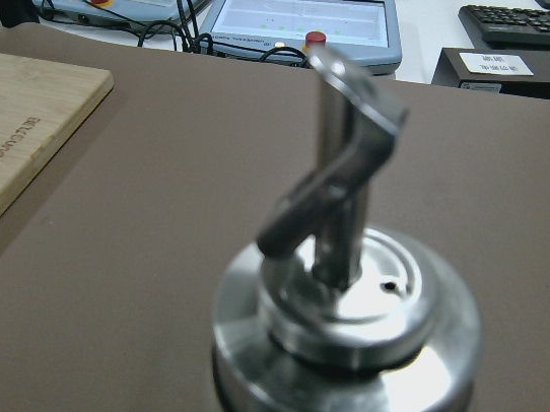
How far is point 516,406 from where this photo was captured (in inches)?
9.71

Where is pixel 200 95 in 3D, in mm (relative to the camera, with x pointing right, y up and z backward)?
(-69, 102, -436)

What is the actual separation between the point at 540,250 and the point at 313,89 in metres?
0.242

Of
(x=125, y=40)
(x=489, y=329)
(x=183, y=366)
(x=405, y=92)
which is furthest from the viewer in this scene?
(x=125, y=40)

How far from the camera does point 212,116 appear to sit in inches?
16.35

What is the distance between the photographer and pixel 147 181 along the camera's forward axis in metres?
0.354

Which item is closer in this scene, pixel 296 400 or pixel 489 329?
pixel 296 400

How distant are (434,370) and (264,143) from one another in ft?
0.909

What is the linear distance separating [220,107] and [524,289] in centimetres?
28.4

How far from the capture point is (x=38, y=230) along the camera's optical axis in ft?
1.037

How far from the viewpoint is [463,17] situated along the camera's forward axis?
0.806 m

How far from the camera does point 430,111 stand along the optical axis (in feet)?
1.430

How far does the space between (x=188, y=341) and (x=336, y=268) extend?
0.496ft

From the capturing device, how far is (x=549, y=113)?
1.448 ft

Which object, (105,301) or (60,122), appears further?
(60,122)

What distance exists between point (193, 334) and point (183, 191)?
11.8cm

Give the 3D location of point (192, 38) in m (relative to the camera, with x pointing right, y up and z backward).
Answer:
(-0.111, 0.226, -0.632)

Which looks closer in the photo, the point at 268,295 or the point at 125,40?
the point at 268,295

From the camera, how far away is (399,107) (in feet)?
0.383

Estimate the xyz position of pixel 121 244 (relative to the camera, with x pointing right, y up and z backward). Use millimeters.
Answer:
(-101, -25, -312)

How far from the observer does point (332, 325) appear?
138 mm

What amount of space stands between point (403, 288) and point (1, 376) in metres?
0.218

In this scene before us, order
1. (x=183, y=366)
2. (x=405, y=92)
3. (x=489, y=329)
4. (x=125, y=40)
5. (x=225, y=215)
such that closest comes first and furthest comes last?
1. (x=183, y=366)
2. (x=489, y=329)
3. (x=225, y=215)
4. (x=405, y=92)
5. (x=125, y=40)
